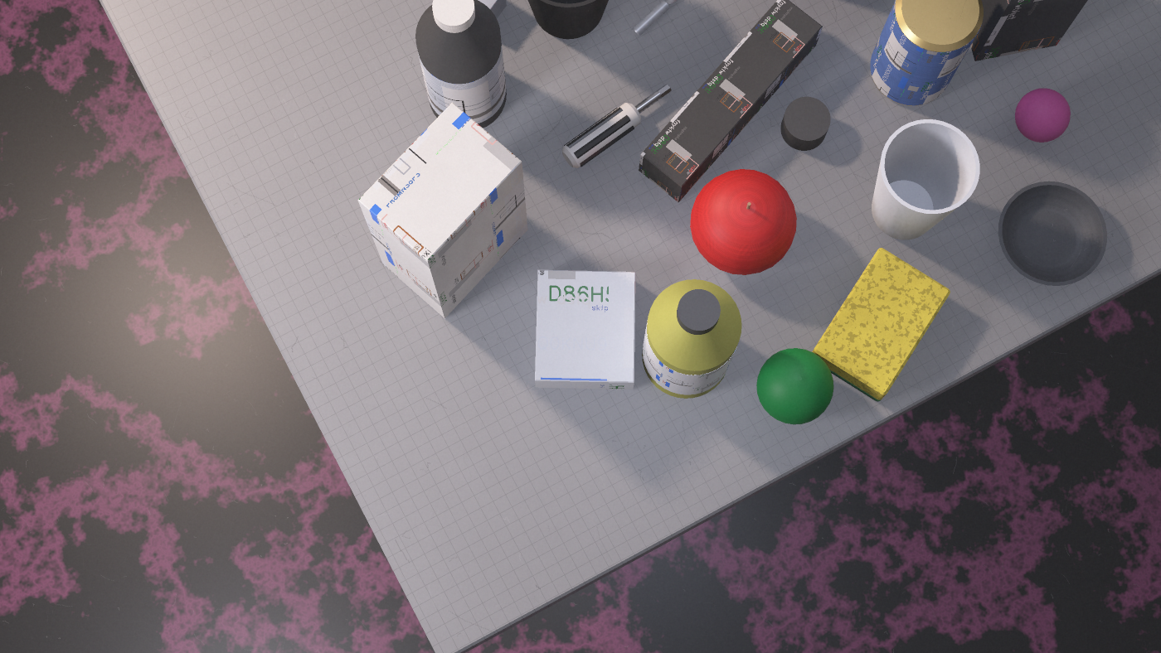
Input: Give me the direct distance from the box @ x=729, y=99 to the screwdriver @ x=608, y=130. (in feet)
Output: Roughly 0.3 ft.
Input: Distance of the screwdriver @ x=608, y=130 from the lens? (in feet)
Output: I'd estimate 4.6 ft.
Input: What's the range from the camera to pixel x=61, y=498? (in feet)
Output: Looks like 7.1 ft.
